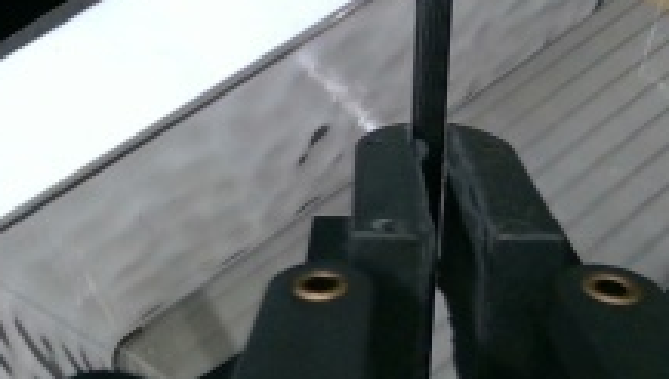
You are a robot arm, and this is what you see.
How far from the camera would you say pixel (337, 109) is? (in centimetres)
Its depth is about 20.5 centimeters.
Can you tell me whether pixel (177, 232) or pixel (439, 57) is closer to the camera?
Pixel (439, 57) is in front.
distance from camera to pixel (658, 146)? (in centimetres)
Maybe 21.9 centimeters.
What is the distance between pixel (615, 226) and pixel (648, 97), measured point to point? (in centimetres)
Looks like 5.3 centimeters.
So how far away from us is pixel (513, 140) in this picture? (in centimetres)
It's about 23.1 centimeters away.
